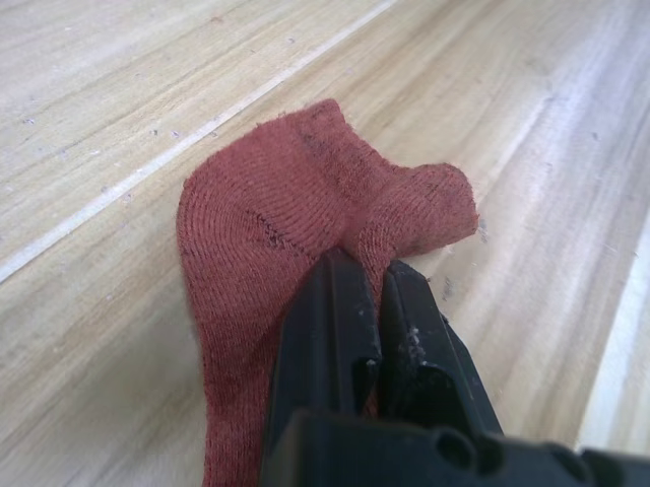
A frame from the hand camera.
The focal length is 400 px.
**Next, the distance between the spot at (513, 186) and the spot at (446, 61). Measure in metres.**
roughly 0.068 m

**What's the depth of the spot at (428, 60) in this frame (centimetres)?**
Estimated at 17.4 cm.

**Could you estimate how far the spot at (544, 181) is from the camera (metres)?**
0.150 m, roughly.

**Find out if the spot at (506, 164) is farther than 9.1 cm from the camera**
Yes

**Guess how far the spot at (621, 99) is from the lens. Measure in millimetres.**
The camera is 178 mm from the spot at (621, 99).

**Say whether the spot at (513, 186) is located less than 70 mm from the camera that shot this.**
No

